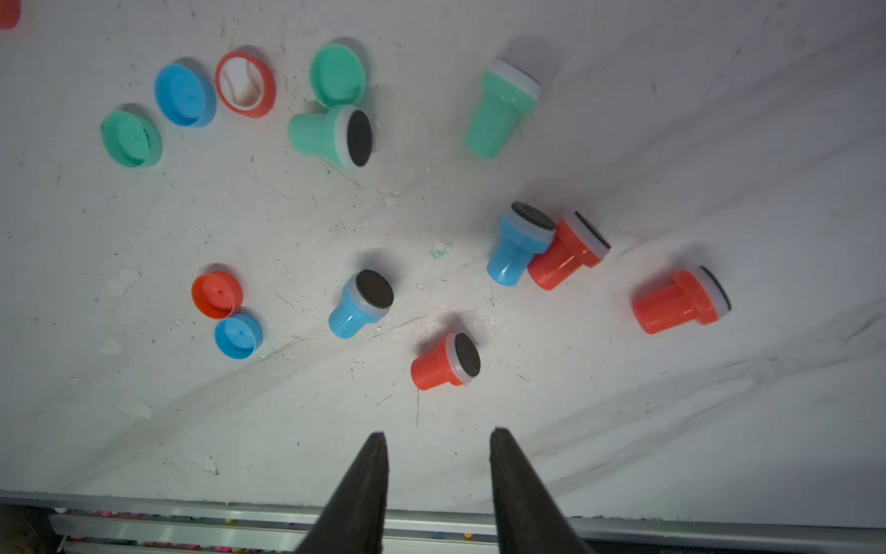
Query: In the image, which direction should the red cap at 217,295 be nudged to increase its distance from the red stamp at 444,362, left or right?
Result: Left
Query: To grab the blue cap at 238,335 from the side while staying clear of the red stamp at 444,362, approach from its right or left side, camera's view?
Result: Left
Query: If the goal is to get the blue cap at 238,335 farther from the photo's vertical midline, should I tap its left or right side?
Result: Right
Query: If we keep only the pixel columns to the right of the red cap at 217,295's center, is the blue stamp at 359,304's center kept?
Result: Yes
